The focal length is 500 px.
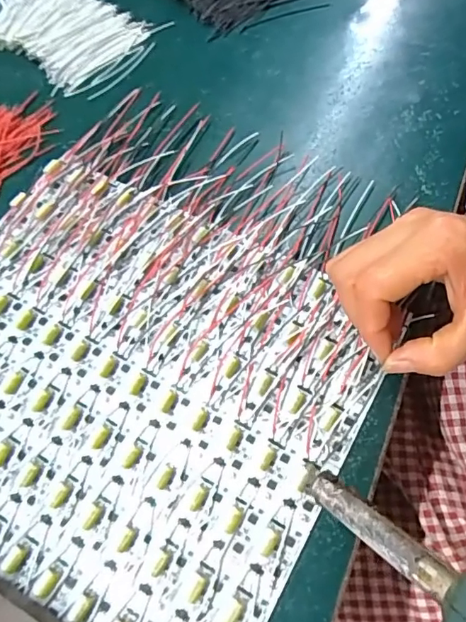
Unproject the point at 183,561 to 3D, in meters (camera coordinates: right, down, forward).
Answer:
(-0.023, 0.128, 0.267)

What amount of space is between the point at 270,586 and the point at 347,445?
0.080 meters

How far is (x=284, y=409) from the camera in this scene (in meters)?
0.291

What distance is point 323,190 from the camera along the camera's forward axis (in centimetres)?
34.3

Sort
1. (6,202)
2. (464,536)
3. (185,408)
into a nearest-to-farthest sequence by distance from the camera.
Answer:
1. (185,408)
2. (464,536)
3. (6,202)

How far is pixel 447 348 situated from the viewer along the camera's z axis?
0.240m

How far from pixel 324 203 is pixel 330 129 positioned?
0.226 feet

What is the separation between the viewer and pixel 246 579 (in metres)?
0.260

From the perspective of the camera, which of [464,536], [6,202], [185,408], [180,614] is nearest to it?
[180,614]

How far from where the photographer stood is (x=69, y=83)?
43.8cm

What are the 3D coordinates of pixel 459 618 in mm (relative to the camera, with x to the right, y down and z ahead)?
(76, 101, 160)

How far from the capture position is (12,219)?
382 mm

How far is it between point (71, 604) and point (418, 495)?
220mm

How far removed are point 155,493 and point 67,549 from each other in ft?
0.167

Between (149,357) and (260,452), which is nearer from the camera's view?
(260,452)

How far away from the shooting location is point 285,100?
0.393 meters

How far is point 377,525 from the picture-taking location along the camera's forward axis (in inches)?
8.11

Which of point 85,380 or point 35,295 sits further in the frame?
point 35,295

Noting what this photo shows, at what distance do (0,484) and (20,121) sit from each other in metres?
0.282

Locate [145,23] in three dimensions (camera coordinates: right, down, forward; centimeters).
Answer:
(-7.6, -25.9, 45.5)

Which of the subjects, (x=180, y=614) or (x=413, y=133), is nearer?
(x=180, y=614)

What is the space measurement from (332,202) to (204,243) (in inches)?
3.72

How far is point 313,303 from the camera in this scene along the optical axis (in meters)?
0.312
